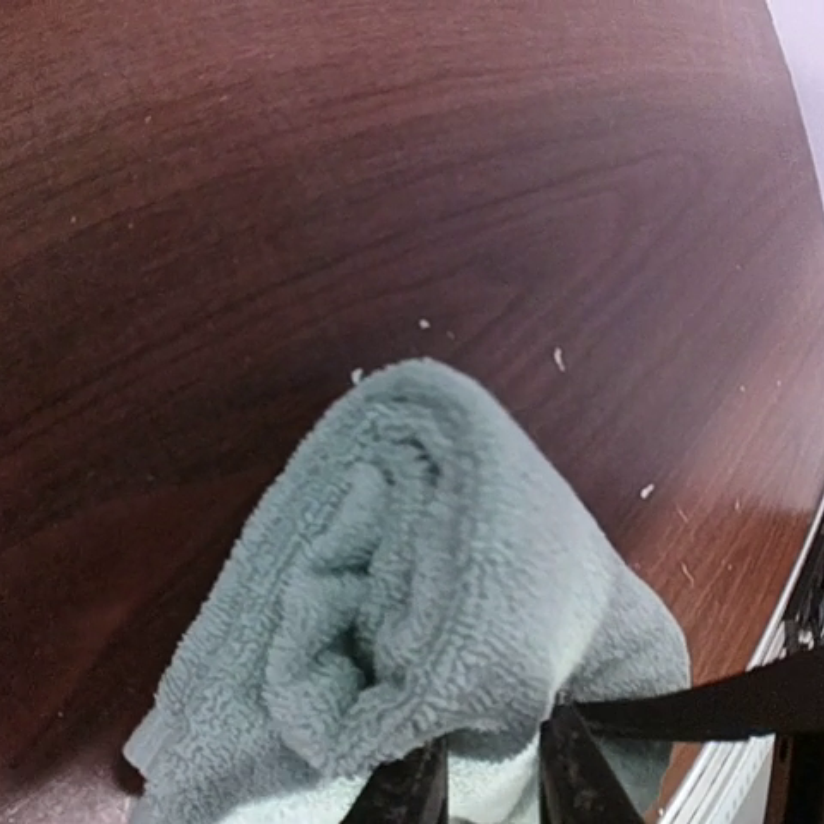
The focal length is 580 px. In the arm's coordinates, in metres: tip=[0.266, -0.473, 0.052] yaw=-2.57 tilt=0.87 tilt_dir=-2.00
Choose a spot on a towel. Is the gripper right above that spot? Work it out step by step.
Towel: at (418, 584)
Spot straight below the gripper: (365, 660)
Gap right in the image ~ -0.014 m (measured parallel to the ground, though from here the point appears right of the landing spot)
Gap up in the image ~ 0.030 m
Image right, in the arm's axes = (cos(yaw), sin(yaw)) = (cos(-2.57), sin(-2.57)) = (-0.841, -0.541)
Image up, in the arm's axes = (-sin(yaw), cos(yaw)) = (0.541, -0.841)
Move = gap right * image right + gap up * image up = -0.014 * (-0.841, -0.541) + 0.030 * (0.541, -0.841) = (0.028, -0.018) m
New position = tip + move = (0.266, -0.473) + (0.028, -0.018) = (0.294, -0.491) m
Distance to move = sqrt(0.028**2 + (-0.018)**2) = 0.033 m
Lined up (within 0.02 m)? 0.033 >= 0.02, so no
